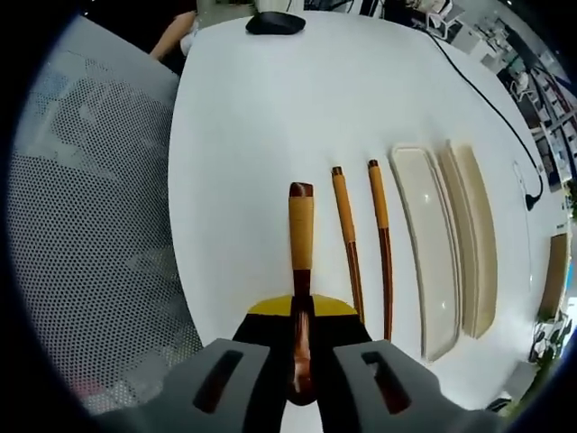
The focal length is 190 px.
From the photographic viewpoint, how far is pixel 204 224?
14.9cm

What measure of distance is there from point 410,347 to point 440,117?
287mm

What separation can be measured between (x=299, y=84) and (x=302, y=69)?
3.1 cm

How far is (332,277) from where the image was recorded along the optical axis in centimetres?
14.4

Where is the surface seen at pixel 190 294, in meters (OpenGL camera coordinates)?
(-0.093, -0.072, -0.136)

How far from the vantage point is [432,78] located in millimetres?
208

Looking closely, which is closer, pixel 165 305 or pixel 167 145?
pixel 165 305

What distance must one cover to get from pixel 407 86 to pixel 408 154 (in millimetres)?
129

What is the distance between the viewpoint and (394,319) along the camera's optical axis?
0.451 ft

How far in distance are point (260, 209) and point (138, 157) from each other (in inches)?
6.62

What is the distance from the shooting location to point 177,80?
19.9 centimetres

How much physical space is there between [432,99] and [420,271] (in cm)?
24.3

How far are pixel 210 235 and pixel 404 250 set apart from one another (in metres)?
0.169

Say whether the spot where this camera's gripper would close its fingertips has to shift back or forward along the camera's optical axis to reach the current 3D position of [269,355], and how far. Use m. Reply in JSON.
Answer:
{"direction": "back", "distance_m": 0.072}

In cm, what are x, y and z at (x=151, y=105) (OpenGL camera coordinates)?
(-19.4, 14.2, -16.7)

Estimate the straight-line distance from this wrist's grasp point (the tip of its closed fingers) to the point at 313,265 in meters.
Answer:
0.022

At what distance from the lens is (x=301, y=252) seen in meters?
0.119

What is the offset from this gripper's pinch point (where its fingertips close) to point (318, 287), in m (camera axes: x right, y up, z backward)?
(0.005, -0.004, -0.015)

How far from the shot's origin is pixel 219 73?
0.609ft

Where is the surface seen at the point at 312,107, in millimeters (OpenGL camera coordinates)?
(15, 107, -175)

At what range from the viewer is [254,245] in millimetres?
147

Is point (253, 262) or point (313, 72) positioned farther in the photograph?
point (313, 72)

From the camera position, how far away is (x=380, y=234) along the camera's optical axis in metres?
0.151

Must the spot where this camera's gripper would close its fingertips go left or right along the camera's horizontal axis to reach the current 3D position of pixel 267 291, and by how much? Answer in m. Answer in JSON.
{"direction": "left", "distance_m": 0.035}

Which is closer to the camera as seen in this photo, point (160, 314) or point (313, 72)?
point (160, 314)
